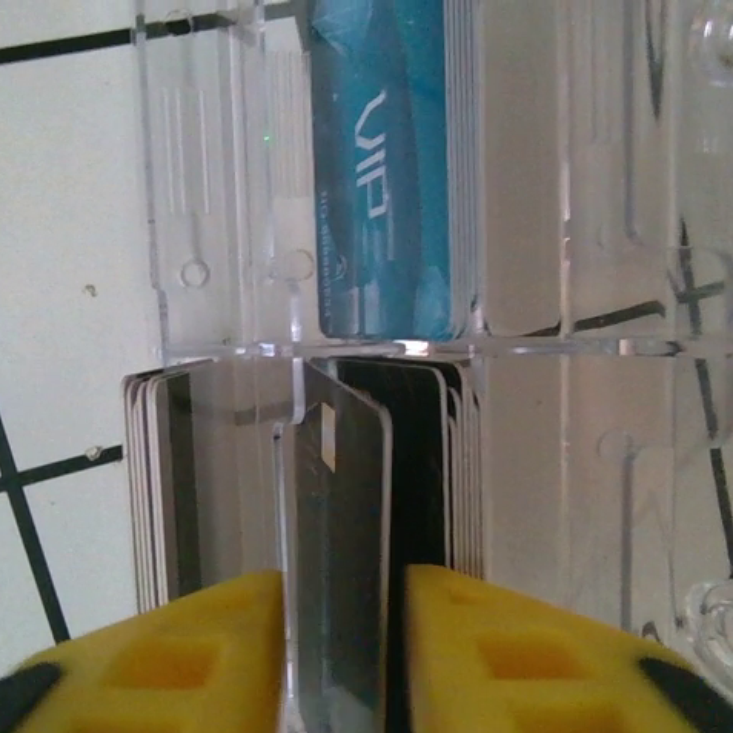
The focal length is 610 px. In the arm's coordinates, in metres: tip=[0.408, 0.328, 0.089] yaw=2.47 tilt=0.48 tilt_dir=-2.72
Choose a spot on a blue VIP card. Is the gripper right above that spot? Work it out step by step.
Blue VIP card: at (377, 169)
Going straight down, the gripper lands at: (343, 599)
Error right in the picture ~ 0.010 m
Error up in the picture ~ 0.068 m
Picture right, in the arm's axes = (cos(yaw), sin(yaw)) = (cos(2.47), sin(2.47)) = (-0.783, 0.622)
Picture up, in the arm's axes = (-sin(yaw), cos(yaw)) = (-0.622, -0.783)
Move = error right * picture right + error up * picture up = 0.010 * (-0.783, 0.622) + 0.068 * (-0.622, -0.783) = (-0.050, -0.047) m
Goal = tip + move = (0.408, 0.328) + (-0.050, -0.047) = (0.358, 0.281) m
Distance to move = sqrt((-0.050)**2 + (-0.047)**2) = 0.069 m
Lined up (within 0.02 m)? 0.069 >= 0.02, so no
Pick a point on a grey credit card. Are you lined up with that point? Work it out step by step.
Grey credit card: at (346, 492)
Going straight down, the gripper lands at: (343, 599)
Error right in the picture ~ 0.001 m
Error up in the picture ~ 0.017 m
Picture right, in the arm's axes = (cos(yaw), sin(yaw)) = (cos(2.47), sin(2.47)) = (-0.783, 0.622)
Picture up, in the arm's axes = (-sin(yaw), cos(yaw)) = (-0.622, -0.783)
Move = error right * picture right + error up * picture up = 0.001 * (-0.783, 0.622) + 0.017 * (-0.622, -0.783) = (-0.011, -0.013) m
Goal = tip + move = (0.408, 0.328) + (-0.011, -0.013) = (0.397, 0.315) m
Distance to move = sqrt((-0.011)**2 + (-0.013)**2) = 0.017 m
Lined up (within 0.02 m)? 0.017 < 0.02, so yes
